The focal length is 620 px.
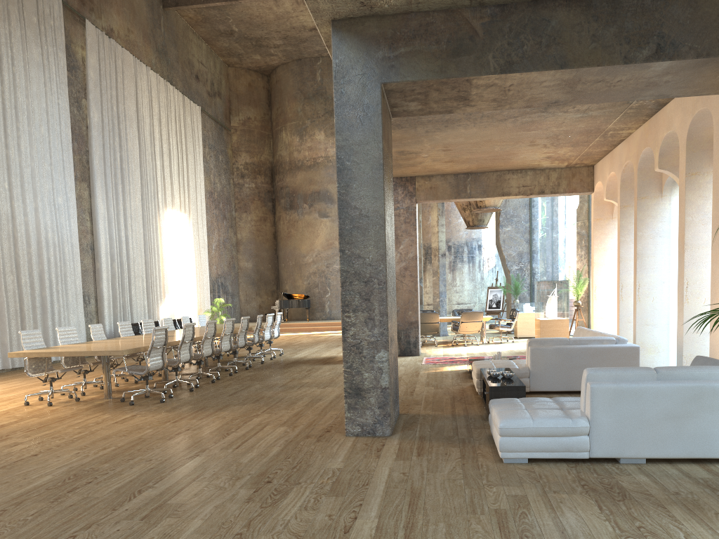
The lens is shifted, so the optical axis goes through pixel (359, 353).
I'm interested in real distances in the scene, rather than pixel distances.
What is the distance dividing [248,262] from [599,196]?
18.3 m

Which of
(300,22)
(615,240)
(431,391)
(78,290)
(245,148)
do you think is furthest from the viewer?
(245,148)

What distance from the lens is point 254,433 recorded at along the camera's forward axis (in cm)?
622

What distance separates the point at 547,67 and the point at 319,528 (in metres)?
4.39

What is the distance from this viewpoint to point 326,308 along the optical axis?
27265 millimetres

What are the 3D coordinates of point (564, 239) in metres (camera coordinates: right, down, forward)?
(9.15, -5.07, 27.60)

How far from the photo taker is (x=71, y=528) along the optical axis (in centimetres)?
374

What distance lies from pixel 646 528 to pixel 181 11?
78.3 feet

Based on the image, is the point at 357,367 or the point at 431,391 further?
the point at 431,391

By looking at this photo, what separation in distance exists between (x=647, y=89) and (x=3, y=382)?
11.0m

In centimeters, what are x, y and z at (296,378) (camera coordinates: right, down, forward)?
(-106, 43, 1036)

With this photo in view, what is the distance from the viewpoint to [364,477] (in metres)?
4.58

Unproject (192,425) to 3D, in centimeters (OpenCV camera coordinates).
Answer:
(-181, 79, 671)

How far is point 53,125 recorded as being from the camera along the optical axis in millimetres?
14430

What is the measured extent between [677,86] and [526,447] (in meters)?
3.93

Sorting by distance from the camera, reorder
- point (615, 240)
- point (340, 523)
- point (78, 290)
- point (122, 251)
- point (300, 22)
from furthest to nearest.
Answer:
point (300, 22)
point (122, 251)
point (78, 290)
point (615, 240)
point (340, 523)

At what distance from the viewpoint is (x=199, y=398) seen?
8592mm

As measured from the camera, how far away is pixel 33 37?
45.3 ft

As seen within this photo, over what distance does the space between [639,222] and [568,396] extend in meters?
3.90

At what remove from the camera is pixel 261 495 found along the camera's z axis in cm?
425

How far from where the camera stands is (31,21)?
1375 centimetres

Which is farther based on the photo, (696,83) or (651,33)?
(696,83)

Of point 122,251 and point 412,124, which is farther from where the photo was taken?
point 122,251
